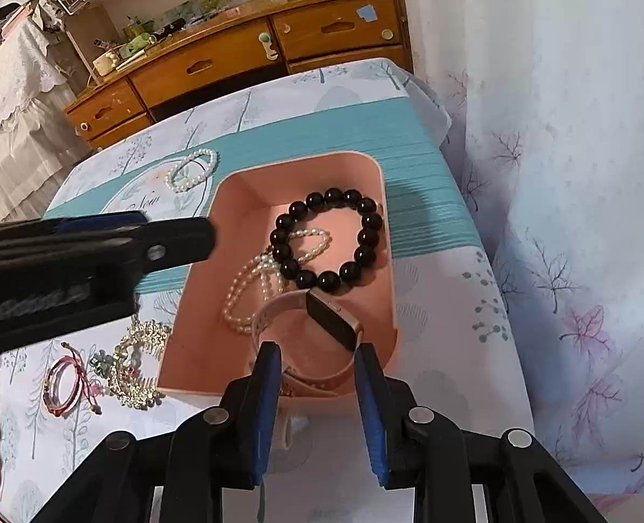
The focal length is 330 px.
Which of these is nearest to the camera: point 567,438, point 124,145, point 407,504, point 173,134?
point 407,504

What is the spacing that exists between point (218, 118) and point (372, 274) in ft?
1.185

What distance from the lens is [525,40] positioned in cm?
27.2

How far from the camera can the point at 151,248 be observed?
104mm

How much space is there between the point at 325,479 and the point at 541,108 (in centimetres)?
32.3

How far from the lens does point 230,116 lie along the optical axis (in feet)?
1.408

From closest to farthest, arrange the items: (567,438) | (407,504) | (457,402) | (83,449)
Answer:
1. (407,504)
2. (457,402)
3. (83,449)
4. (567,438)

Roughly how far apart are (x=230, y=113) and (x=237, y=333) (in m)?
0.353

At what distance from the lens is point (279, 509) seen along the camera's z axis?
0.481 ft

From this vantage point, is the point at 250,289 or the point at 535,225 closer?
the point at 250,289

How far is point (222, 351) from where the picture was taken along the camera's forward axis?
0.688 feet

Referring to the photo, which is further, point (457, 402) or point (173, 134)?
point (173, 134)

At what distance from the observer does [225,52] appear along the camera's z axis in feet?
2.568

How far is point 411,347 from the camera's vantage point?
7.35 inches

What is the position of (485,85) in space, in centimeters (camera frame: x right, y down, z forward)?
(22.8, -24.7, 36.9)

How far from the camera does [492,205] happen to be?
0.522m

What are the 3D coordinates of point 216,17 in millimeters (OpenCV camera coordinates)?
(-351, -831, 845)

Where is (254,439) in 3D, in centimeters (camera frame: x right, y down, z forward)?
(-1.7, 4.4, 7.2)

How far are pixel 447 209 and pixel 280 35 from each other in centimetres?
80.1

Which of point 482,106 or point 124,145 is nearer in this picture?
point 482,106

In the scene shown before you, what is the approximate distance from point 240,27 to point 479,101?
2.271 ft

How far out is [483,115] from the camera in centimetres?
41.0

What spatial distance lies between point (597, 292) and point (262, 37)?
36.86 inches
